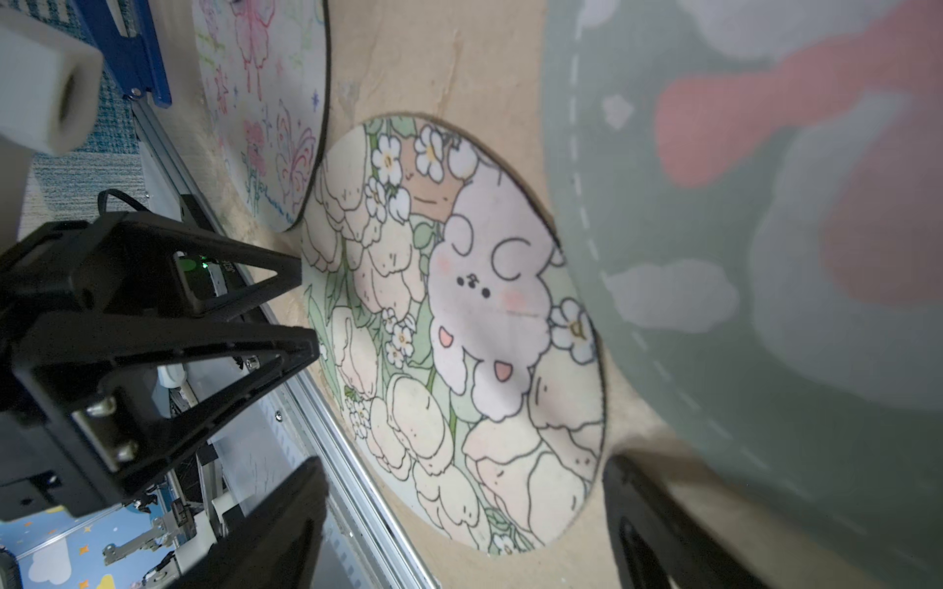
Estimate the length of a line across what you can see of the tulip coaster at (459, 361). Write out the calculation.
Actual size ~ 17.4 cm
Edge pixels: (362, 125), (533, 548)
Size in pixels = sqrt((533 - 362)**2 + (548 - 125)**2) = 456 px
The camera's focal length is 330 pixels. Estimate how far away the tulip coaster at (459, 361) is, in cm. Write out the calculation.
Distance from the camera = focal length * actual size / size in pixels = 330 * 17.4 / 456 = 12.6 cm
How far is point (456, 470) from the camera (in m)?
0.151
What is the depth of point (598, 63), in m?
0.078
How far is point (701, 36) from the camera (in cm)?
6.5
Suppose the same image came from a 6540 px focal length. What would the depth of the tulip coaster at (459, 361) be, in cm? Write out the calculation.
Distance from the camera = focal length * actual size / size in pixels = 6540 * 17.4 / 456 = 249.6 cm
